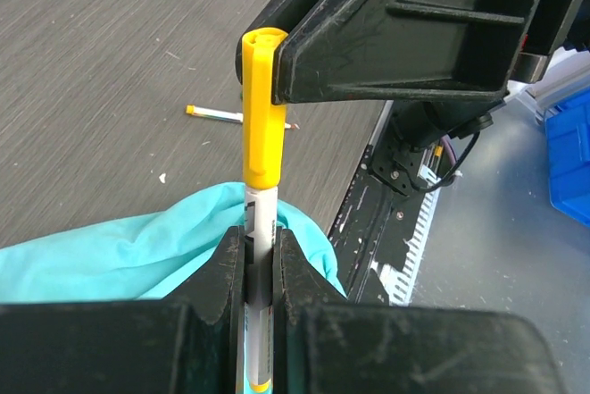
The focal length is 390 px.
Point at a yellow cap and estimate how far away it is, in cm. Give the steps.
Location: (262, 113)
Opposite edges: (264, 28), (264, 188)
Size in the image = 188 - 28 = 160 px
Actual size: about 4.1 cm
Distance from the camera = focal length * actual size / size in the image = 390 * 4.1 / 160 = 10.0 cm
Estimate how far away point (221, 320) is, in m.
0.071
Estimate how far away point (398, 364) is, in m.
0.031
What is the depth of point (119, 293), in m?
0.336
